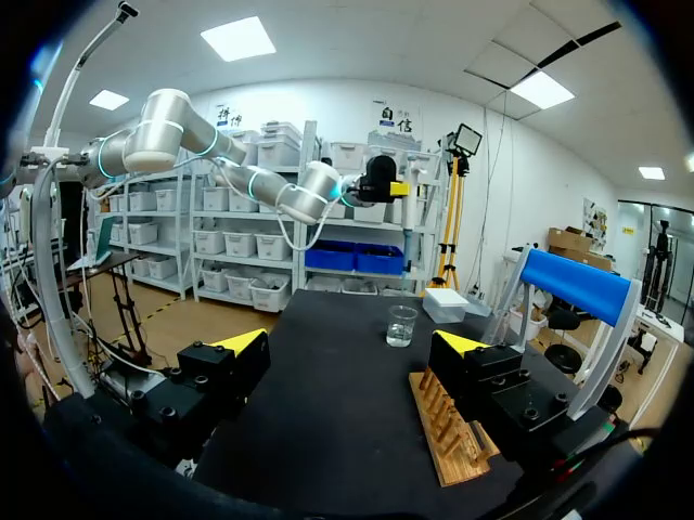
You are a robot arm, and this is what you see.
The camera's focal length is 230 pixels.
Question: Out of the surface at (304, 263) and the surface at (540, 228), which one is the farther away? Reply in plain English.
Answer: Between the surface at (540, 228) and the surface at (304, 263), the one that lies farther from the camera is the surface at (540, 228).

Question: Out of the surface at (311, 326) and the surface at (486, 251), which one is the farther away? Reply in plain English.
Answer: Between the surface at (486, 251) and the surface at (311, 326), the one that lies farther from the camera is the surface at (486, 251).

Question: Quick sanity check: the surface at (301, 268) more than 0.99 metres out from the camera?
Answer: Yep.

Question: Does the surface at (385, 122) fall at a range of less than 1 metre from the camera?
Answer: Nope.

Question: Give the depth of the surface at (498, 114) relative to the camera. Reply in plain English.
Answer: The surface at (498, 114) is at a depth of 2.14 metres.

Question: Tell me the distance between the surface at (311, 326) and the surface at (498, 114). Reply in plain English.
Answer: The Euclidean distance from the surface at (311, 326) to the surface at (498, 114) measures 3.28 metres.

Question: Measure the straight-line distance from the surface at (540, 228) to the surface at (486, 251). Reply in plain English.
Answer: The estimated distance from the surface at (486, 251) to the surface at (540, 228) is 1.09 metres.

